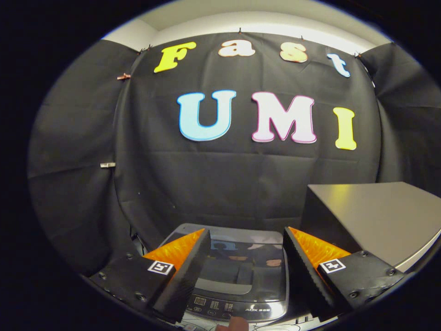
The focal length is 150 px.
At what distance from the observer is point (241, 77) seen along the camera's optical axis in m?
0.696

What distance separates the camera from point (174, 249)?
0.101 metres

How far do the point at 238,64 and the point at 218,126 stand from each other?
0.473m

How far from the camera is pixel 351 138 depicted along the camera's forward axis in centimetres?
60.9

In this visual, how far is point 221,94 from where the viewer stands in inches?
28.18

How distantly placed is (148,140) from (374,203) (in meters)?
0.965

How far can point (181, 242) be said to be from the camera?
4.61 inches

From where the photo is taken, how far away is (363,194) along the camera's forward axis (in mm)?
197

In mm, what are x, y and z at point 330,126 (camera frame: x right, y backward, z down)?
(589, -638, -259)

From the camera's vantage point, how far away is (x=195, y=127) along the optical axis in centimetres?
74.6

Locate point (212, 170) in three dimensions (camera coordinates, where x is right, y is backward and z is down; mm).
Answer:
(-43, -749, 27)

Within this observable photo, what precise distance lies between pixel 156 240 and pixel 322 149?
1.253 metres

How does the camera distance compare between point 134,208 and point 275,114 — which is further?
point 134,208

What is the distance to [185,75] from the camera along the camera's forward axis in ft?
2.435

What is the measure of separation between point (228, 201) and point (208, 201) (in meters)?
0.111
